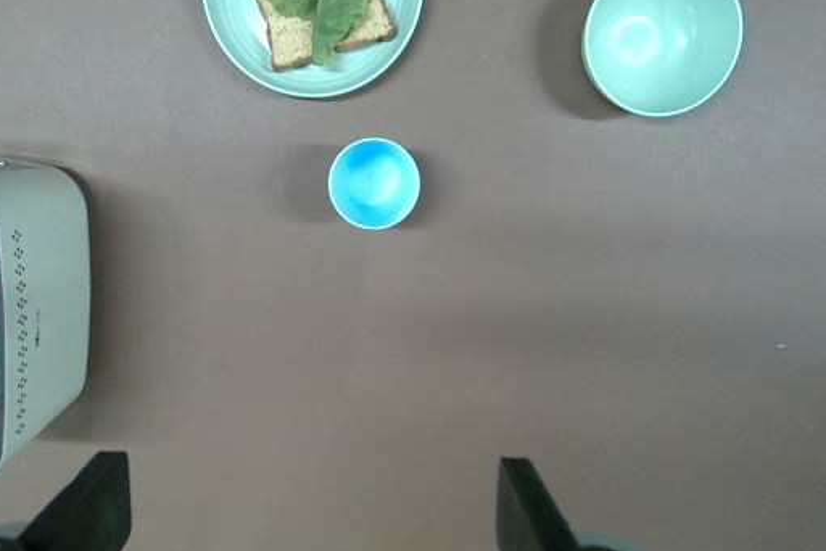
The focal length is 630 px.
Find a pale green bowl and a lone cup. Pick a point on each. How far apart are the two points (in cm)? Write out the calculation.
Pale green bowl: at (662, 34), depth ≈ 56.8 cm
Lone cup: at (372, 184), depth ≈ 59.9 cm
Offset in the image plane ≈ 29.7 cm
Depth offset = 59.9 - 56.8 = 3.1 cm
Distance = √(offset in the image plane² + depth offset²) = √(29.7² + 3.1²) = 29.9 cm
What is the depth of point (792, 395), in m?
0.64
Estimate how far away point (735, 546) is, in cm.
67.6
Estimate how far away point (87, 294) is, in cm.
60.3
